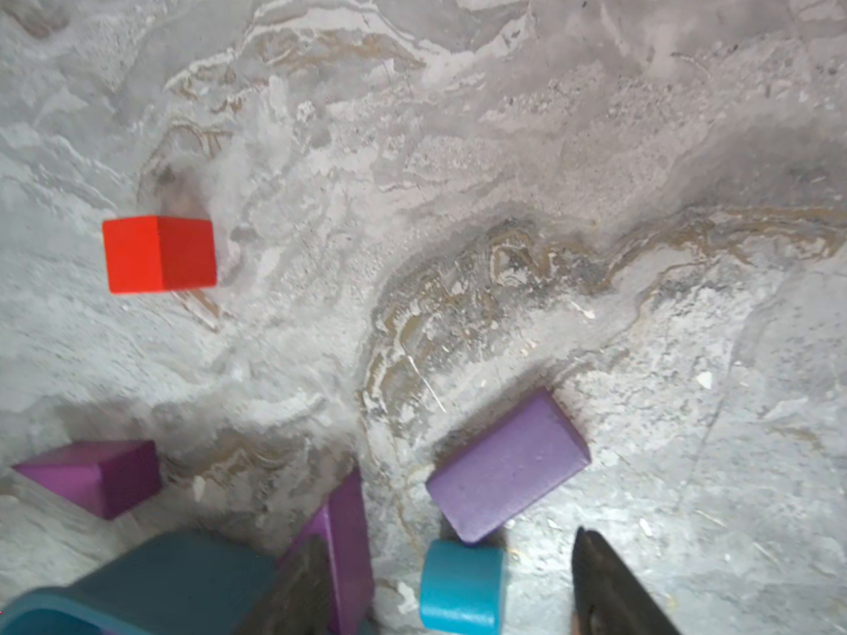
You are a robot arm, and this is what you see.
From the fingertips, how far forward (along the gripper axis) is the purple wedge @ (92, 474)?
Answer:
8.6cm.
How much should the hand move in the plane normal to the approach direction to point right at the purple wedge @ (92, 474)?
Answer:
Left: 17.0cm and down: 6.8cm.
